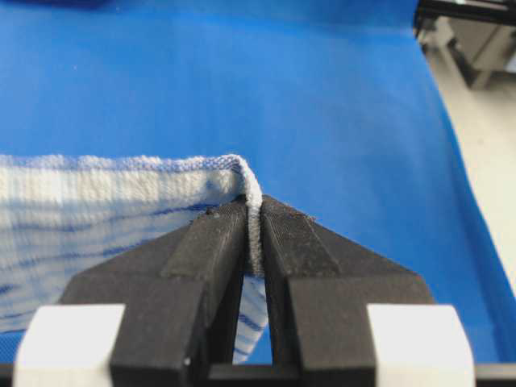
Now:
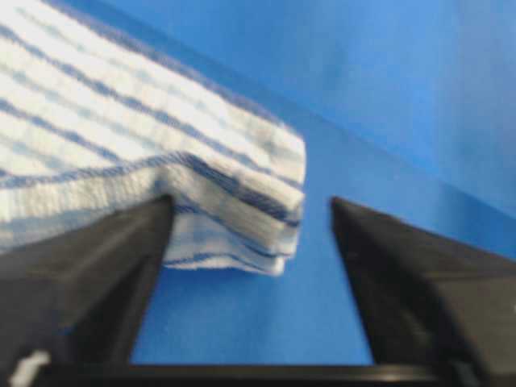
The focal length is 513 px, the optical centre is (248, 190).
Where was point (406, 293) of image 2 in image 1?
on the gripper
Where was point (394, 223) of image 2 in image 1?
on the gripper
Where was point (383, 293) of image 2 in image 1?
on the gripper
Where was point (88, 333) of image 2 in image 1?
on the gripper
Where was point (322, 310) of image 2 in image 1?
out of view
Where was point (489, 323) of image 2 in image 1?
on the gripper
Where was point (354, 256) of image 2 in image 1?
on the gripper
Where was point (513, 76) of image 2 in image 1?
[406, 162]
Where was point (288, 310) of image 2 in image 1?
out of view
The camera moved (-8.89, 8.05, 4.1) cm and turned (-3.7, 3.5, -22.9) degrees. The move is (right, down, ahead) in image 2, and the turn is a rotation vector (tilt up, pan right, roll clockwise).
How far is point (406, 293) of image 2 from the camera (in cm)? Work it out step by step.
Match in image 1: it moves with the camera, so can't triangulate
Estimated depth ≈ 10.4 cm
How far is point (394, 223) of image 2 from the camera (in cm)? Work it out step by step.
Match in image 1: it moves with the camera, so can't triangulate
Estimated depth ≈ 12.9 cm
